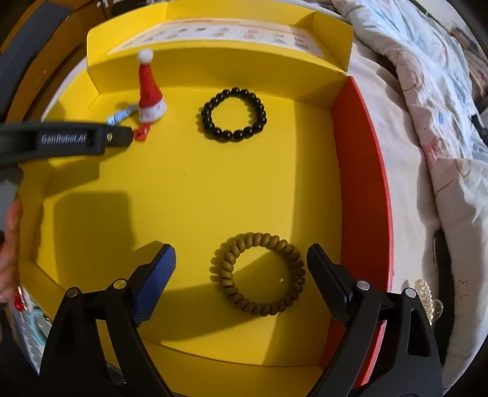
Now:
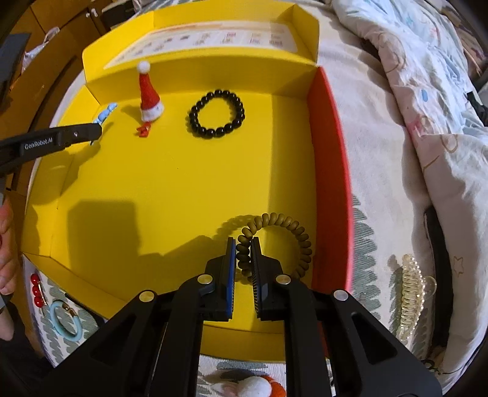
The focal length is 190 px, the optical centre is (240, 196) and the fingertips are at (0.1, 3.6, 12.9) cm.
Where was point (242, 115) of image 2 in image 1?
[263, 119]
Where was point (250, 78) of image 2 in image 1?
[273, 79]
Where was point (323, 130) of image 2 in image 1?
[354, 145]
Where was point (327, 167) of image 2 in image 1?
[358, 186]
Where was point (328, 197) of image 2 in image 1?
[358, 219]
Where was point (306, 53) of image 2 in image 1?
[333, 60]
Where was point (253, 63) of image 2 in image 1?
[278, 63]
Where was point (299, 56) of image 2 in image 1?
[328, 63]
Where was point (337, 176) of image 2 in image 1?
[373, 197]
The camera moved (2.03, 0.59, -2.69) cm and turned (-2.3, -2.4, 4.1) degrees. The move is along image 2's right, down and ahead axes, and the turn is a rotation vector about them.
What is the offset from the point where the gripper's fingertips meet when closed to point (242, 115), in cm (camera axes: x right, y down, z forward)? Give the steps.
Match in image 1: (263, 119)
Lens distortion: small
With the camera's turn undone = (263, 119) rotated by (2.3, 2.4, -4.1) degrees = (266, 108)
Disparity in x = 266 - 242 = 24 px
Pixels from centre = 266 - 240 = 26 px
Depth = (focal length · move right - pixels from centre · move ahead) / disparity = (190 · 2.03 - 26 · (-2.69)) / 24 = (385.7 - (-69.94)) / 24 = 455.64 / 24 = 19.0 cm
Right of the camera ≈ 0.2 cm
Down from the camera ≈ -8.6 cm
From the fingertips = (right, down, depth) - fingertips = (0.2, -8.6, 19.0) - (0.1, 3.6, 12.9) = (0.1, -12.2, 6.1) cm
Is that point where the fingertips would close? no
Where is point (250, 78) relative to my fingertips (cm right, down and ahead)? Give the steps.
Match in image 1: (273, 79)
Lens distortion: too large to triangulate
Depth by eye ≈ 18.6 cm
Right of the camera ≈ 1.1 cm
Down from the camera ≈ -13.4 cm
From the fingertips = (right, down, depth) - fingertips = (1.1, -13.4, 18.6) - (0.1, 3.6, 12.9) = (1.0, -17.0, 5.7) cm
Is that point where the fingertips would close? no
